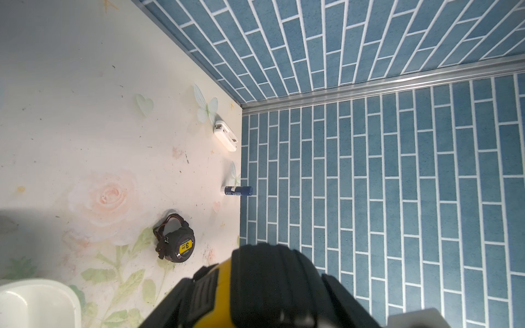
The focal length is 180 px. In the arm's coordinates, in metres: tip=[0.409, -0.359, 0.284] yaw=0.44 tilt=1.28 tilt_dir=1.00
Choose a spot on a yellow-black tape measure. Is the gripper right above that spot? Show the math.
Yellow-black tape measure: at (224, 284)
Spot straight below the gripper: (208, 271)
Gap right in the picture ~ -0.024 m (measured in the arm's xy plane; from this camera angle, the point appears right of the landing spot)
Gap up in the picture ~ 0.008 m (measured in the arm's xy plane; from this camera angle, the point appears below the landing spot)
Picture right, in the arm's axes = (cos(yaw), sin(yaw)) = (cos(0.44), sin(0.44)) = (0.905, 0.426)
Picture up, in the arm's axes = (-sin(yaw), cos(yaw)) = (-0.426, 0.905)
Move = gap right * picture right + gap up * picture up = -0.024 * (0.905, 0.426) + 0.008 * (-0.426, 0.905) = (-0.025, -0.003) m
Target = tip + move = (0.409, -0.359) + (-0.025, -0.003) = (0.384, -0.362) m
Distance to move = sqrt((-0.025)**2 + (-0.003)**2) = 0.025 m
Lined up (within 0.02 m)? 0.025 >= 0.02, so no
